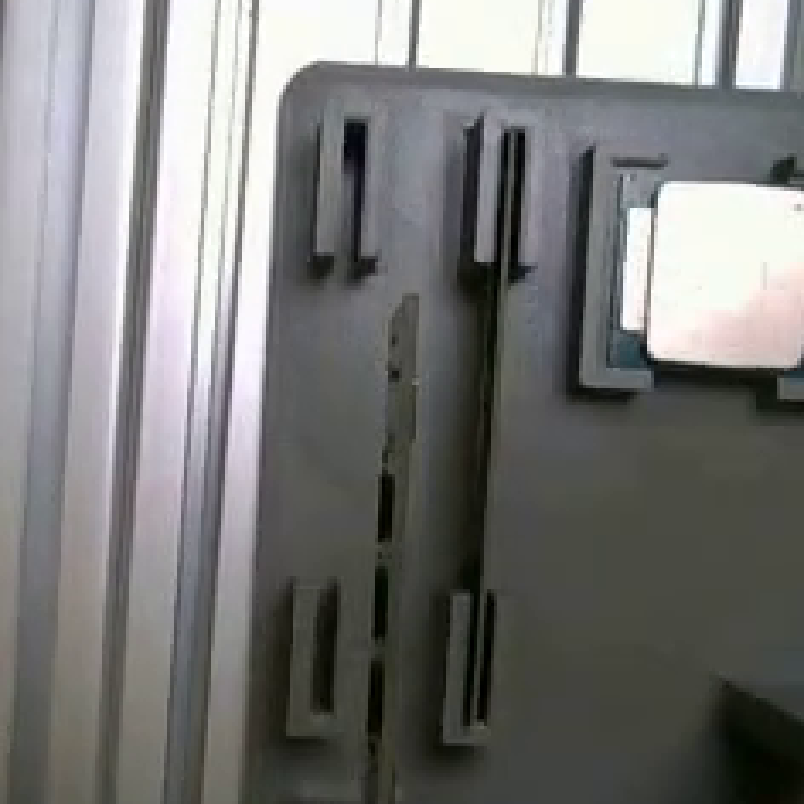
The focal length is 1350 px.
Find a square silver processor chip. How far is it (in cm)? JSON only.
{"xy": [730, 277], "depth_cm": 31.2}
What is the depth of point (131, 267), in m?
0.332
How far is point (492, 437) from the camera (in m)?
0.304
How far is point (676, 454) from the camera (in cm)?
32.8
